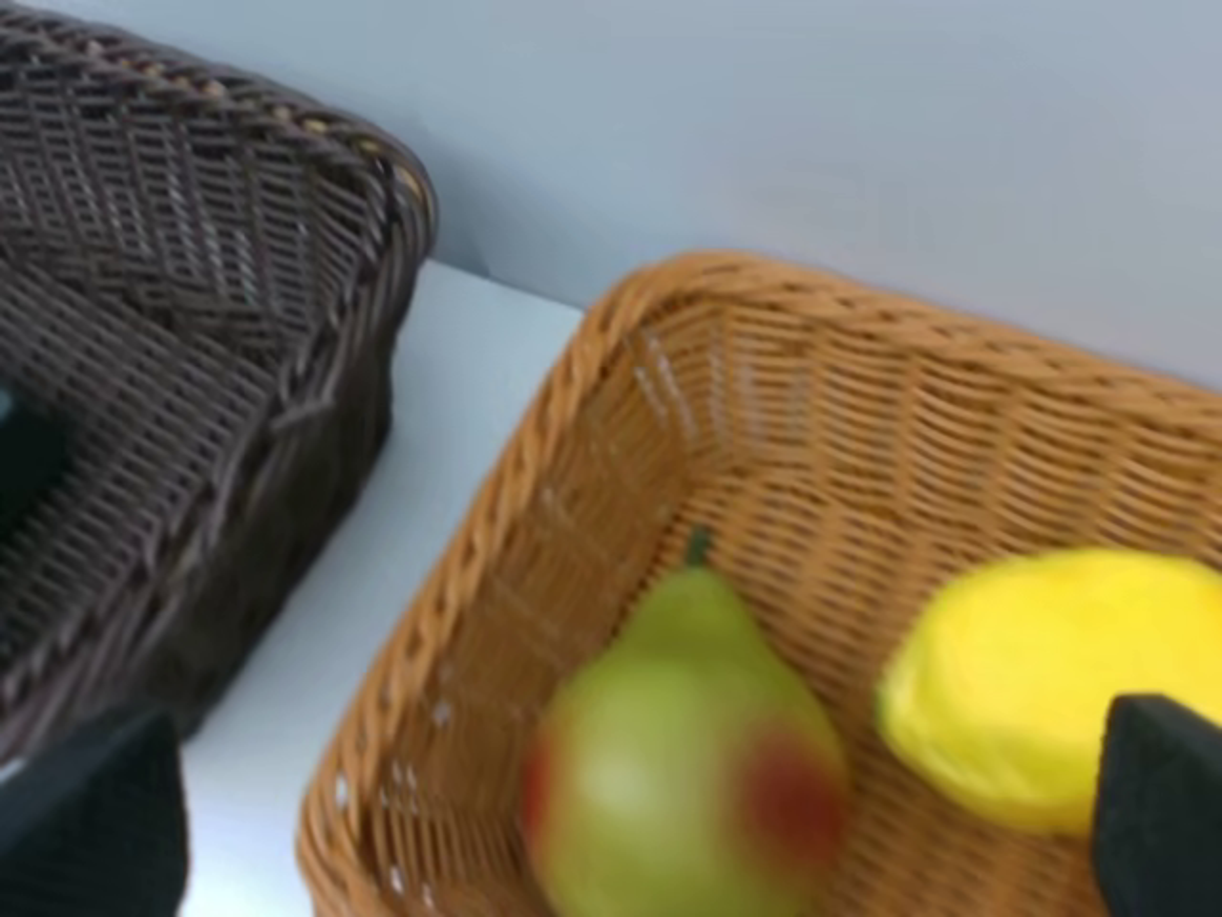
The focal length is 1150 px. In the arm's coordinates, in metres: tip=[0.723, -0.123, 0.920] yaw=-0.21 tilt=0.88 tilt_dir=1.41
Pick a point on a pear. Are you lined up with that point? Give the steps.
Pear: at (688, 747)
Where the gripper would land if it went straight down: (670, 909)
Gap right in the image ≈ 0.005 m
Gap up in the image ≈ 0.028 m
Image right, in the arm's axes = (cos(yaw), sin(yaw)) = (cos(-0.21), sin(-0.21)) = (0.978, -0.208)
Image up, in the arm's axes = (-sin(yaw), cos(yaw)) = (0.208, 0.978)
Move = gap right × image right + gap up × image up = 0.005 × (0.978, -0.208) + 0.028 × (0.208, 0.978) = (0.011, 0.026) m
Goal = tip + move = (0.723, -0.123) + (0.011, 0.026) = (0.734, -0.097) m
Length of the move = √(0.011² + 0.026²) = 0.028 m
Lined up (within 0.02 m)? 0.028 ≥ 0.02, so no
